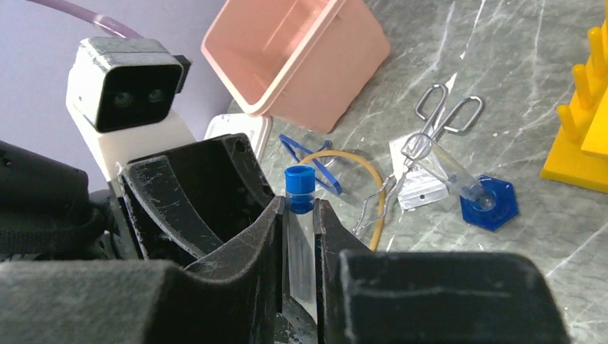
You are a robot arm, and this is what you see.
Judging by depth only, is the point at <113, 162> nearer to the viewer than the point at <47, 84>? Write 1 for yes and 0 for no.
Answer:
1
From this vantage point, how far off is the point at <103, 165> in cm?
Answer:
17.0 cm
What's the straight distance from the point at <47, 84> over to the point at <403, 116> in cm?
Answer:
58.6 cm
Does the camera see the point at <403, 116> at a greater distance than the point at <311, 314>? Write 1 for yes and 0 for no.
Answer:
1
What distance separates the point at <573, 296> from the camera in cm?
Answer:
26.7 cm
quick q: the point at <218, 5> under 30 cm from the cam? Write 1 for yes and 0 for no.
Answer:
0
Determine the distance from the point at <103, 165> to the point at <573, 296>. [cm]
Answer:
35.4 cm
